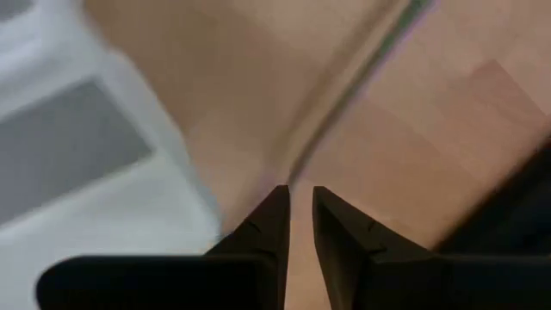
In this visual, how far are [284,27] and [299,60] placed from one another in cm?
1.6

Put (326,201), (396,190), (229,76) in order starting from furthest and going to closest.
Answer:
1. (396,190)
2. (229,76)
3. (326,201)

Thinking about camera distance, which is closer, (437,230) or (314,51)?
(314,51)

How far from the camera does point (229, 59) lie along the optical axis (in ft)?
0.401

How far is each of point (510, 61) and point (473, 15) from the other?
4.5 cm

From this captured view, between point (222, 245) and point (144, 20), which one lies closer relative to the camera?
point (222, 245)

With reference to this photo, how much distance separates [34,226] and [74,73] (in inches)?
3.14

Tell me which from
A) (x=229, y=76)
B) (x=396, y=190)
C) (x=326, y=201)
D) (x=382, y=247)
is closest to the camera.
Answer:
(x=382, y=247)

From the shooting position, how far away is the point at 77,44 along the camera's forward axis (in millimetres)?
103

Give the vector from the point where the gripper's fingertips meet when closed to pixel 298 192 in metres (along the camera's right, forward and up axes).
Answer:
(0.004, 0.063, -0.005)

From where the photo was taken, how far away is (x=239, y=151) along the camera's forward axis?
147 millimetres

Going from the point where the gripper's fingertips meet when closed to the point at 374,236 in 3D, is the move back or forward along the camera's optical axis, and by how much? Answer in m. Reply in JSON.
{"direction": "back", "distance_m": 0.043}

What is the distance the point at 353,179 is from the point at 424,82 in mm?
70

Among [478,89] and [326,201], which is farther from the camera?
[478,89]

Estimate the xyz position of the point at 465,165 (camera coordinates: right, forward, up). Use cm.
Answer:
(13.7, 19.9, -0.8)

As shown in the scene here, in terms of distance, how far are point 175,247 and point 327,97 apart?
123 millimetres

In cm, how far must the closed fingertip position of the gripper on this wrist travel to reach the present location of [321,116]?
5.7

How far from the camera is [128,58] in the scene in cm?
11.2

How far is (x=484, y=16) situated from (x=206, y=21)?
144 mm

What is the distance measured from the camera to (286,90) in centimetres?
13.6

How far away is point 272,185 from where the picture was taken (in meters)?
0.163

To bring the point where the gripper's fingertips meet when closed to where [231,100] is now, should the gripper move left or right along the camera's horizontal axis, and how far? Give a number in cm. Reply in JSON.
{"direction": "left", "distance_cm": 3.1}

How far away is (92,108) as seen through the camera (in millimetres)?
116

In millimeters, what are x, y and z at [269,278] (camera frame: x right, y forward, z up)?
(-1, 40, -18)

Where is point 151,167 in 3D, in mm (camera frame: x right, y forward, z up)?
(-61, 135, -6)

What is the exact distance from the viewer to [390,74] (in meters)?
0.147

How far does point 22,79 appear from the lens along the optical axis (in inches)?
4.06
